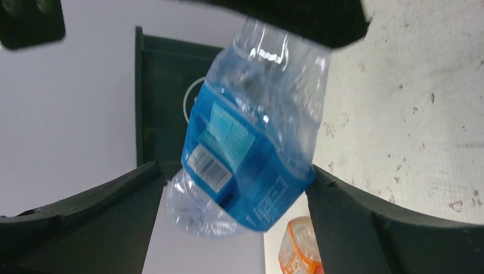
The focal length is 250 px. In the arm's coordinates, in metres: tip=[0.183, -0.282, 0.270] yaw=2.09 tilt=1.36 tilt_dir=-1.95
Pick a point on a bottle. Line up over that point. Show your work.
Bottle: pixel (246, 175)
Spot straight below the gripper: (232, 168)
Error right in the image ≈ 0.008 m
Error up in the image ≈ -0.004 m
Image right, in the arm's axes = (cos(yaw), sin(yaw)) = (cos(2.09), sin(2.09)) = (-0.496, 0.868)
Image up, in the arm's axes = (-sin(yaw), cos(yaw)) = (-0.868, -0.496)
Move = error right · image right + error up · image up = 0.008 · (-0.496, 0.868) + (-0.004) · (-0.868, -0.496) = (0.000, 0.009) m
New position = tip + move = (0.183, -0.282) + (0.000, 0.009) = (0.183, -0.273) m
Length of the move = √(0.000² + 0.009²) = 0.009 m
Lined up to begin with (within 0.02 m)? 0.009 < 0.02, so yes
